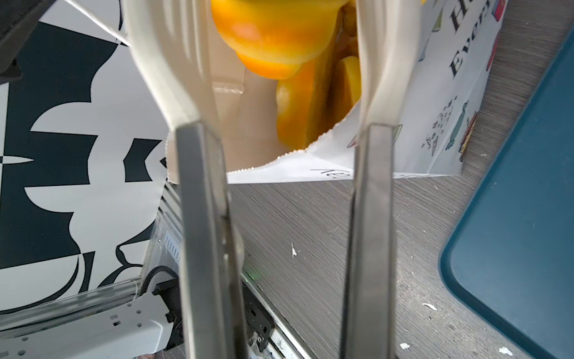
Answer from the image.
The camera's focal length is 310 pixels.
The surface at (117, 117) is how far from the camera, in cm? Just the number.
59
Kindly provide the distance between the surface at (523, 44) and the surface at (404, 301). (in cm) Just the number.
29
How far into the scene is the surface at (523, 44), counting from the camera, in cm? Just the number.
28
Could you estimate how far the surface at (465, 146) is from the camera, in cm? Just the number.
29
